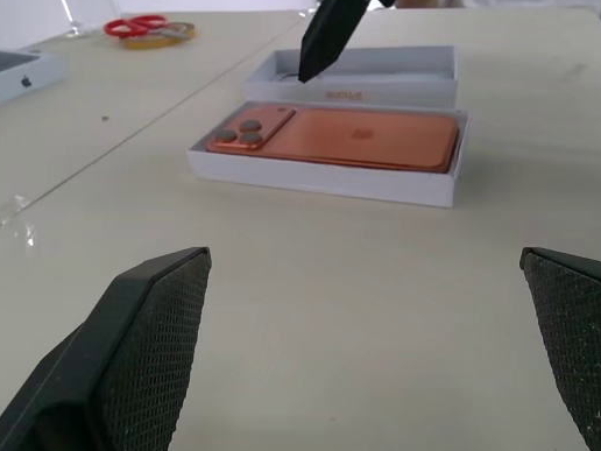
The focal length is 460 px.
Query: How far from the camera would you say the shallow white box at x=325, y=178 is?
A) 101.7 centimetres
B) 27.5 centimetres
C) 52.9 centimetres
Result: B)
Query: Pixel x=579, y=392 and pixel x=361, y=173: which is further from the camera?
A) pixel x=579, y=392
B) pixel x=361, y=173
Result: B)
Query: How far into the scene is pixel x=425, y=160, counting from the camera?
A) 49.5 centimetres
B) 13.6 centimetres
C) 25.9 centimetres
D) 94.5 centimetres
Result: C)
Query: Estimate how far from the lens pixel x=32, y=78 is.
A) 140.4 centimetres
B) 84.6 centimetres
C) 233.1 centimetres
D) 51.0 centimetres
Result: D)
Query: Of pixel x=68, y=368 and pixel x=559, y=86, which is a longer way from the camera?
A) pixel x=559, y=86
B) pixel x=68, y=368
Result: A)
